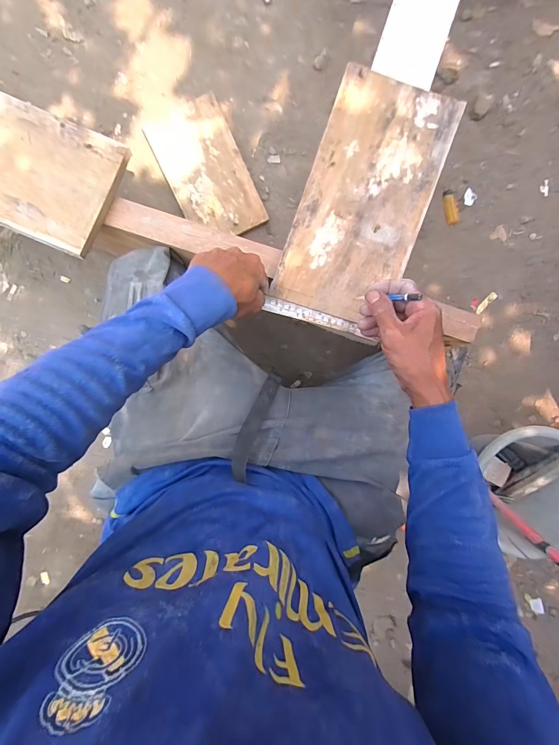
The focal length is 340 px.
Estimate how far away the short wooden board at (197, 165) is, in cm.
75.9
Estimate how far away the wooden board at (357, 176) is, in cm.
47.2
